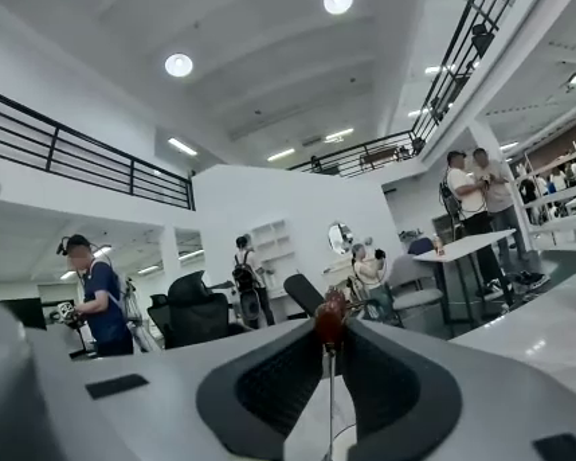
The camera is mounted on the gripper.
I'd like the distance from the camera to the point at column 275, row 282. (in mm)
The depth is 3628 mm.
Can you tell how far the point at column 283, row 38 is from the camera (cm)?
Close to 375.5 cm.
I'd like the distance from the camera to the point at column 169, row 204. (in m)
The point at column 169, row 204 sits about 3.848 m away.
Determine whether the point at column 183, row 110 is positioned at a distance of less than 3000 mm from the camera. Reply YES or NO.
NO.
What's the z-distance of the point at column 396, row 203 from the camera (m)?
Depth: 5.194 m.
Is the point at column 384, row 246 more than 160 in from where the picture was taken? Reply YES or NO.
NO.
